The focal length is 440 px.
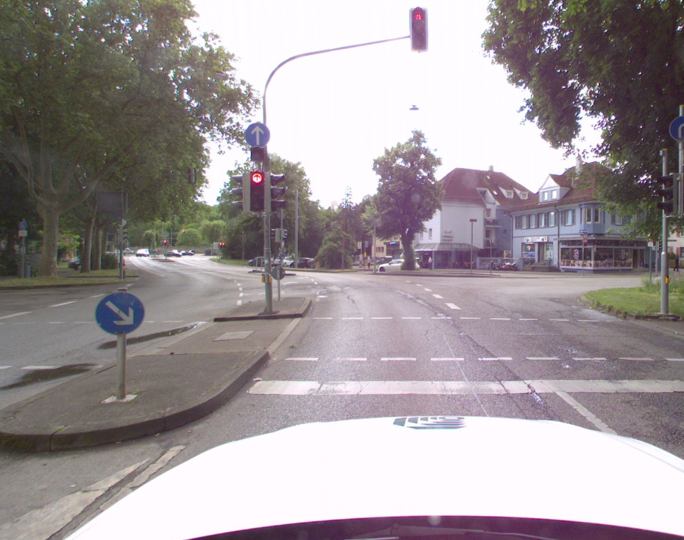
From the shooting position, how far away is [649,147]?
12.5 metres

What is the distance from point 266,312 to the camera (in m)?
11.0

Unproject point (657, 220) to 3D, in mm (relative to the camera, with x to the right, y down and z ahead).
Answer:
(11617, -1758, 14127)

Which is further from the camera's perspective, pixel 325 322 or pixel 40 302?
pixel 40 302

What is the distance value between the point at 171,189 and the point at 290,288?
2250cm

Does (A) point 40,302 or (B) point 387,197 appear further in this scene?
(B) point 387,197

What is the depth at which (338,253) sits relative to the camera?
44.4 m

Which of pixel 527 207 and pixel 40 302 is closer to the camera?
pixel 40 302

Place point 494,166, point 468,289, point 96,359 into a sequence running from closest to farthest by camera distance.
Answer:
point 96,359 → point 468,289 → point 494,166

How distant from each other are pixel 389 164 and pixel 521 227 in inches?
895

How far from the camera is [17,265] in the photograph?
32.8m

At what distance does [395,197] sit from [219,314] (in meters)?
26.5

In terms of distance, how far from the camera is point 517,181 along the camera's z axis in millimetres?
62027

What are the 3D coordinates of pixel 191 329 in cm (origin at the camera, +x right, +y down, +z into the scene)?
(-304, 123, 1011)

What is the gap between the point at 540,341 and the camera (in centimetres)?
705

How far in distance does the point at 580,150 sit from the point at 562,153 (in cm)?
198

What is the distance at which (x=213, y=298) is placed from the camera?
665 inches

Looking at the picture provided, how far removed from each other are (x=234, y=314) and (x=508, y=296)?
949 centimetres

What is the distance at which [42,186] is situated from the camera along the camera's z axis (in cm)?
2584

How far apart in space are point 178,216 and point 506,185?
4340 centimetres

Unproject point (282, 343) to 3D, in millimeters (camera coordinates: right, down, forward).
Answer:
(-886, 1180, 7523)

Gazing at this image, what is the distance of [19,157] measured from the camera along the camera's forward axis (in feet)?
84.5

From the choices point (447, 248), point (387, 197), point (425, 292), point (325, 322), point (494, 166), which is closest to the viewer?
point (325, 322)
